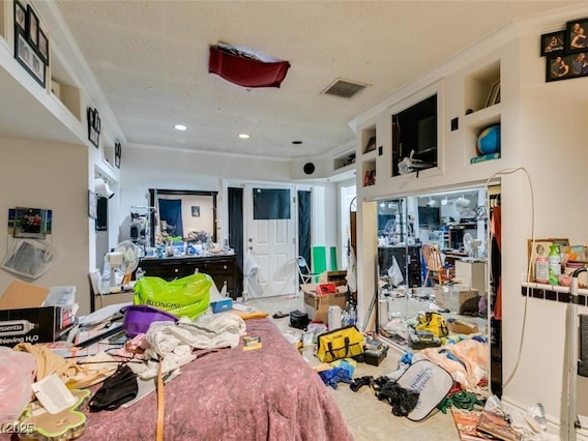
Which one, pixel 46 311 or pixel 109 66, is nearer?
pixel 46 311

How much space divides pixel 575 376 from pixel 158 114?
415 centimetres

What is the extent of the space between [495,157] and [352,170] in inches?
110

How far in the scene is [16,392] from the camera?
1.01 meters

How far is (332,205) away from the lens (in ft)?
19.8

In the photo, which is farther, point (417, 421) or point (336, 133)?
point (336, 133)

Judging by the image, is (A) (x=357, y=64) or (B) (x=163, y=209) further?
(B) (x=163, y=209)

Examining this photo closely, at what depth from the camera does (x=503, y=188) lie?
1.97 m

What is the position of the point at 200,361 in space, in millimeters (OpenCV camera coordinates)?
(-430, 654, 1379)

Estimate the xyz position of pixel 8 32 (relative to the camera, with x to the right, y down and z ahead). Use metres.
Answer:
(-1.38, -0.91, 1.49)

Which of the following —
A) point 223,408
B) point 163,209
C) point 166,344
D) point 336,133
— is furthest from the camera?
point 163,209

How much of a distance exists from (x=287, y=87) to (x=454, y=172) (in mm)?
1654

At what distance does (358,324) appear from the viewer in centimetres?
355

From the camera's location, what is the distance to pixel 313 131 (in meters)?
4.07

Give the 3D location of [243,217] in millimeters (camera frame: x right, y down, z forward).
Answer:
(-901, -46, 5389)

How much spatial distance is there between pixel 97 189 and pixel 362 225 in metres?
2.95

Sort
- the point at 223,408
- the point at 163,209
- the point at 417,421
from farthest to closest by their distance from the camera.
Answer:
the point at 163,209 → the point at 417,421 → the point at 223,408

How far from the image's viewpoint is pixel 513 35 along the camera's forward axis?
1.85m

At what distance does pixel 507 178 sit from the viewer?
6.37ft

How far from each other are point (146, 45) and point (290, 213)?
3.89m

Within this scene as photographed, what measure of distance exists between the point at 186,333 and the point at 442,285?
2.52 metres

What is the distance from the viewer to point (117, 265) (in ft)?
10.1

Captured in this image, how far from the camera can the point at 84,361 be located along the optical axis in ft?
4.55
